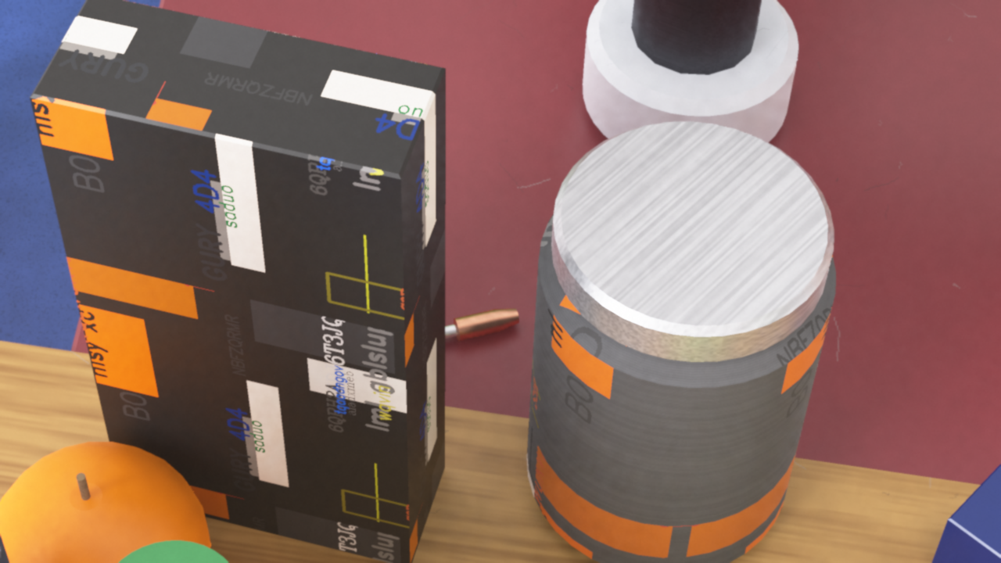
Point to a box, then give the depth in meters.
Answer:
(259, 265), 0.514 meters

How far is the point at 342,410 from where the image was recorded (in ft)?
1.824

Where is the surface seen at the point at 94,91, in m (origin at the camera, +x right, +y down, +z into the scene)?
(-0.098, -0.046, 0.487)

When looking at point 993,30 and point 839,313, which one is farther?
point 993,30

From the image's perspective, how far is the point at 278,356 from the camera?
1.784 ft

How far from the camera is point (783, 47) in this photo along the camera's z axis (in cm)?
70.7

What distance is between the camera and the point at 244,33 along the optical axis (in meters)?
0.501

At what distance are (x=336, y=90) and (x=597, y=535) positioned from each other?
0.581ft

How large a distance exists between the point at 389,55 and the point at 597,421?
0.238 meters

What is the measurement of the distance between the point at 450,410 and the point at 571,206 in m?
0.130

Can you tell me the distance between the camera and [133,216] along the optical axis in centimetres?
51.3

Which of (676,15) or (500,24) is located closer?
(676,15)

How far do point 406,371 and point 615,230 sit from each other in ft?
0.219

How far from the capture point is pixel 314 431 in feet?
1.863

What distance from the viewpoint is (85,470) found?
565 millimetres

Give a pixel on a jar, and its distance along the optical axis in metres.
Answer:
(676, 342), 0.521 metres

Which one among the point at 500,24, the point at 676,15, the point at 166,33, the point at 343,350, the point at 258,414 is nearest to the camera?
the point at 166,33

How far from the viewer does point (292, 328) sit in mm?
532

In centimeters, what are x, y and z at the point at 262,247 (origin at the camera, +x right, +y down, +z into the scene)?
(-6.0, -0.9, 50.8)
